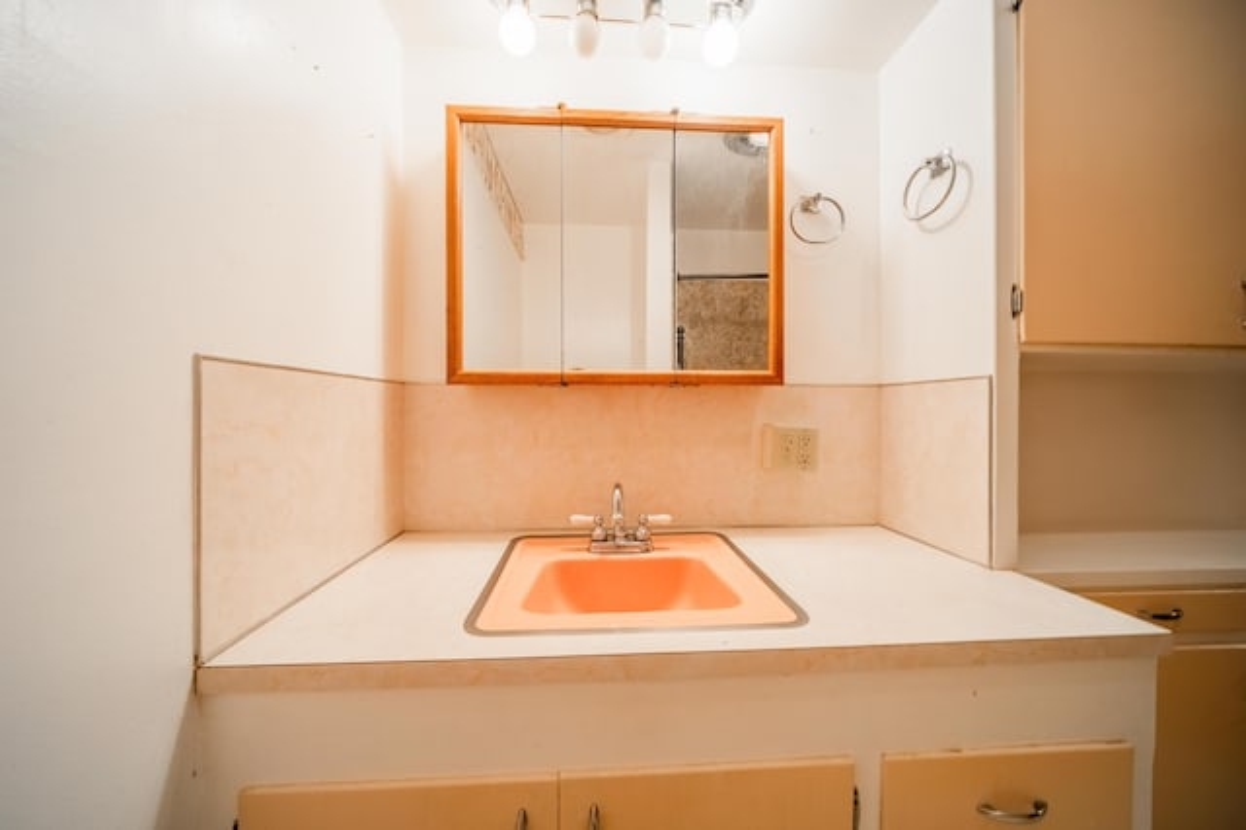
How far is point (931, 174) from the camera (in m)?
1.005
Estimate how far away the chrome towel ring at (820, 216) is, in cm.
120.1
